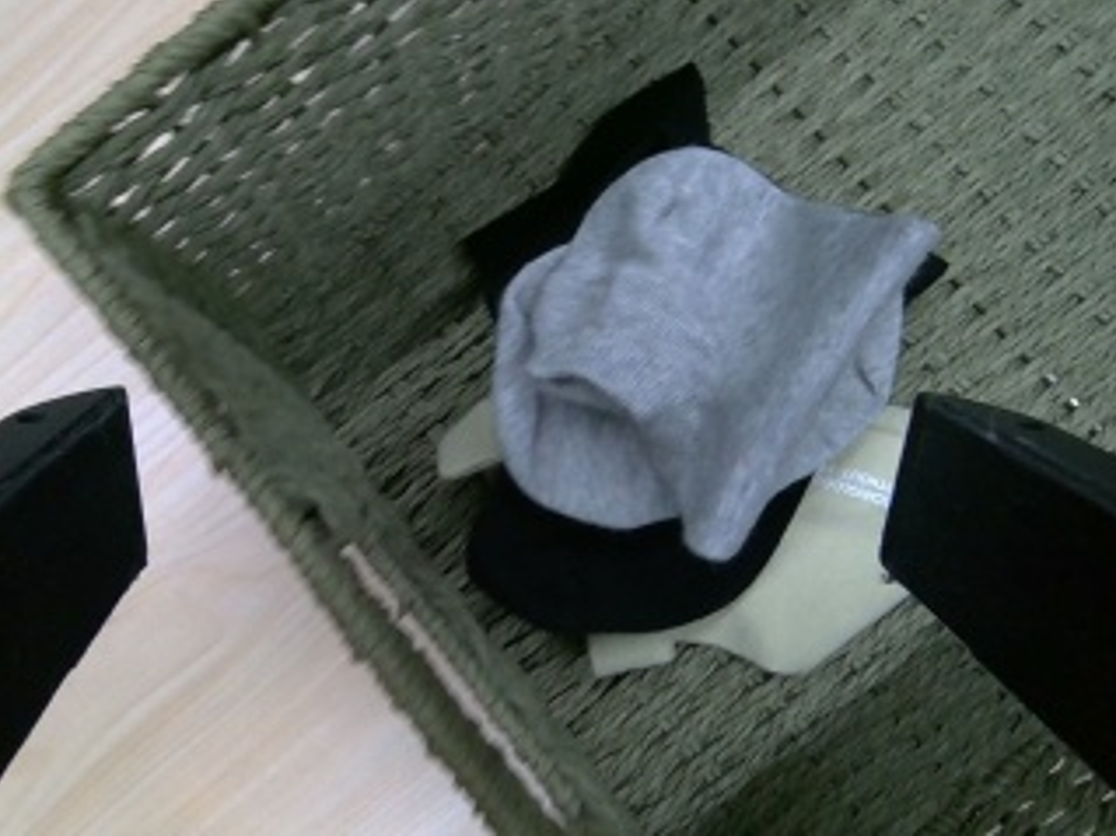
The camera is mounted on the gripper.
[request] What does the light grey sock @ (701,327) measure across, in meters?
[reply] Around 0.10 meters across.
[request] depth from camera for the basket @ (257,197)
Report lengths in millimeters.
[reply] Maybe 196 millimeters.
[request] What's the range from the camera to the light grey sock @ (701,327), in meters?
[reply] 0.17 meters.
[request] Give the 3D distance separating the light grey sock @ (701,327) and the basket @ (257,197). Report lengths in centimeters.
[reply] It comes to 12 centimeters.
